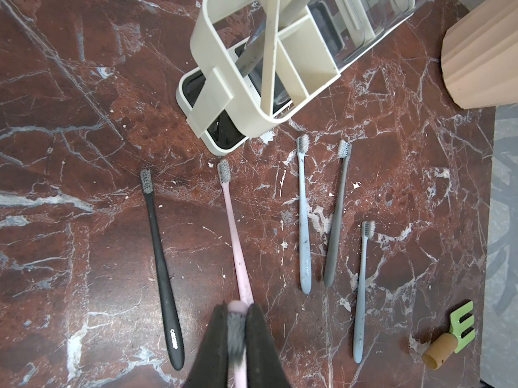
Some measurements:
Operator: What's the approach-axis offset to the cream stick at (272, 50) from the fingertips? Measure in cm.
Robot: 9.4
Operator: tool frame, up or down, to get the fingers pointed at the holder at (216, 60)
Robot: up
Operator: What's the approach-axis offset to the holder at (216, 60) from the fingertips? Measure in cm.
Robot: 8.8
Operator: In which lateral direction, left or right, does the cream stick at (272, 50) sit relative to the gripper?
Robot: right
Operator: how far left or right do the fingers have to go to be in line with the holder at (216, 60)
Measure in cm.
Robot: 1.2 left
